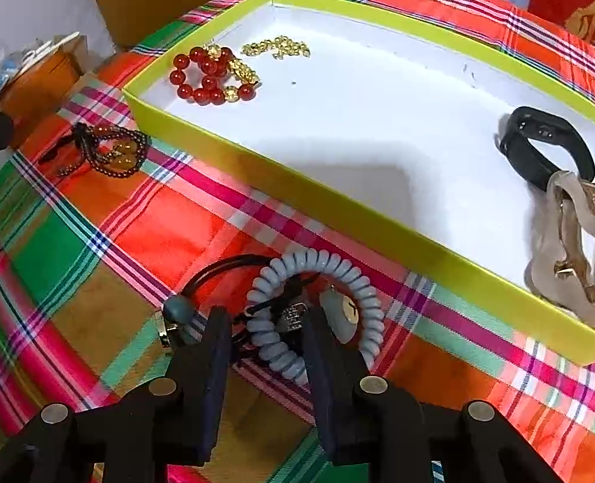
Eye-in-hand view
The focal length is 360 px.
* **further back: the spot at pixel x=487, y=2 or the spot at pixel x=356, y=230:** spot at pixel x=487, y=2
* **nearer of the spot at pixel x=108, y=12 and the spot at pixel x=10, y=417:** spot at pixel x=10, y=417
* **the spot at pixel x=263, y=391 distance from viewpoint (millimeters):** 130
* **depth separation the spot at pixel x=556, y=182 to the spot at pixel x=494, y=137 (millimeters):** 47
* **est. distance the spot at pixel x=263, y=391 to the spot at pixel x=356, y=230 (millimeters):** 75
